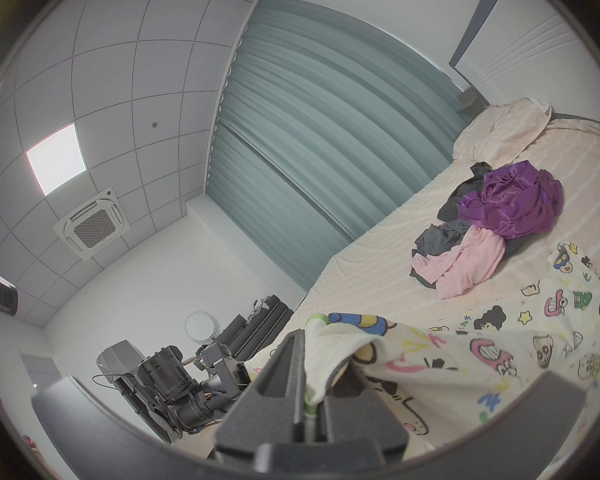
Of the two, the spot at pixel [204, 203] and the spot at pixel [363, 99], the farther is the spot at pixel [204, 203].
Of the spot at pixel [374, 160] and the spot at pixel [179, 331], the one nearer the lens is the spot at pixel [374, 160].
The camera sees the spot at pixel [268, 175] at a depth of 7 feet.
The spot at pixel [179, 235] has a depth from the camera of 10 feet.
In camera coordinates, the spot at pixel [202, 231] has a depth of 10 feet.
